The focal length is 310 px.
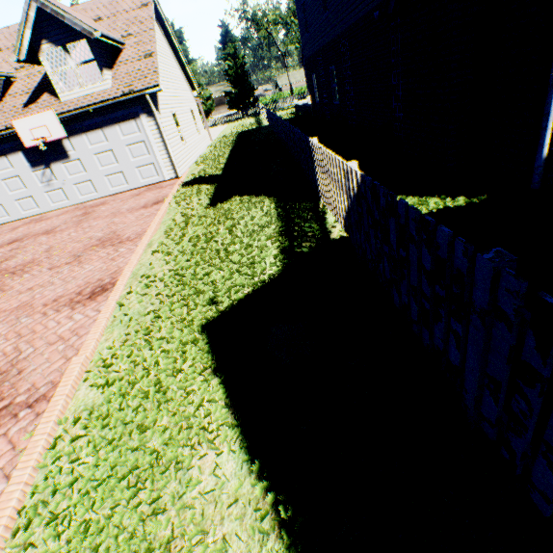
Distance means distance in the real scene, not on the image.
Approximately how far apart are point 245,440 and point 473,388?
6.66 ft

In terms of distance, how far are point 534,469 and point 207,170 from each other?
43.6 ft

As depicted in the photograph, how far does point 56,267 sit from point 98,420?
226 inches

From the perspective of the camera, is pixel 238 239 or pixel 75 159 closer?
pixel 238 239

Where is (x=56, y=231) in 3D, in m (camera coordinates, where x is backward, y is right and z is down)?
(-10.76, -7.79, -1.59)

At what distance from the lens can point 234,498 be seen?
8.81 feet

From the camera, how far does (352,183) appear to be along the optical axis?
12.6 feet

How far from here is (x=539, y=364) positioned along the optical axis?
4.66 feet

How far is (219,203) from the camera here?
324 inches

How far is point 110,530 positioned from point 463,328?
3.31 metres

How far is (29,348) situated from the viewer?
4978 mm

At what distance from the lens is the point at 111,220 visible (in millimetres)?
10317

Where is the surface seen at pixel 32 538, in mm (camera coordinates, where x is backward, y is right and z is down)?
(-2782, -2198, 2348)

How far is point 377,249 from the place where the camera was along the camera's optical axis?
356 cm

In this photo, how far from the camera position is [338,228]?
18.7 feet

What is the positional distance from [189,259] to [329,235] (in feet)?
9.07

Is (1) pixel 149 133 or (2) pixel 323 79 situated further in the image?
(2) pixel 323 79

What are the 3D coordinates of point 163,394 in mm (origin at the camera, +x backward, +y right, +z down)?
(-3668, -1348, 1398)

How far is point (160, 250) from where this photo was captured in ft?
22.6

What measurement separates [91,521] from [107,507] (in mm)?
147

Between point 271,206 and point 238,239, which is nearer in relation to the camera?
point 238,239

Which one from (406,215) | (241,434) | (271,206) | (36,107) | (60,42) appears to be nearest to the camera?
(406,215)

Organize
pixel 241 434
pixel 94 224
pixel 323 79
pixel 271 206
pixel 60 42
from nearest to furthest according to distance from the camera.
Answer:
pixel 241 434 < pixel 271 206 < pixel 94 224 < pixel 60 42 < pixel 323 79
